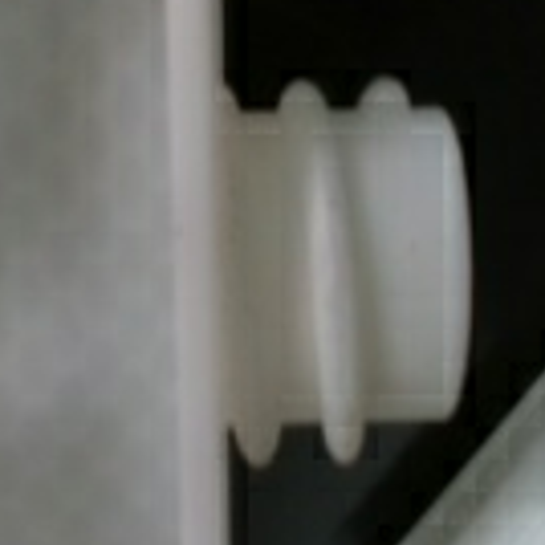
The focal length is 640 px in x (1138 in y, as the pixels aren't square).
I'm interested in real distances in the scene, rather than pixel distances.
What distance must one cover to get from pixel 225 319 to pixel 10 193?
1.96 inches

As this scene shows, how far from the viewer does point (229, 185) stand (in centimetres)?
6.7

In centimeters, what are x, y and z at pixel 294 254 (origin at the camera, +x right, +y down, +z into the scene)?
(0.2, -0.1, 6.7)

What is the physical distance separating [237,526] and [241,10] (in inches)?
1.95

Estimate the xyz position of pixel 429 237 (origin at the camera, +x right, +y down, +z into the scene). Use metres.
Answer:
(0.017, -0.002, 0.068)

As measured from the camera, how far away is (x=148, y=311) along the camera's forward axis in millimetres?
104

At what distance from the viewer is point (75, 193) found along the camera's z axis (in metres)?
0.101

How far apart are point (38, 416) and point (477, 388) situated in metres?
0.073

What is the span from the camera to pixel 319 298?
6.7 cm

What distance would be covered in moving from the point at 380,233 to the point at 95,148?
0.051m

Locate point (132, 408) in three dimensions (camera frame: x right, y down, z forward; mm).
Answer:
(-23, 13, 106)

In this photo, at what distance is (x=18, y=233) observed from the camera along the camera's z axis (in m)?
0.101

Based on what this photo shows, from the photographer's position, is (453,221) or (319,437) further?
(319,437)

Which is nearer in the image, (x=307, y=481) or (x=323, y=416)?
(x=323, y=416)

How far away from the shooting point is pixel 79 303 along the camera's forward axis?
0.103 m

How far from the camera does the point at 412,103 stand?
0.101m

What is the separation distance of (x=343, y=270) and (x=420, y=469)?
0.052 meters

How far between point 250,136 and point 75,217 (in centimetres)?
4.4

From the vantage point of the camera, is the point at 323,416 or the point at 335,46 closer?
the point at 323,416

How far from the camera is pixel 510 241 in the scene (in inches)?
4.16

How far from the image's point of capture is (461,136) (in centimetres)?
10.2
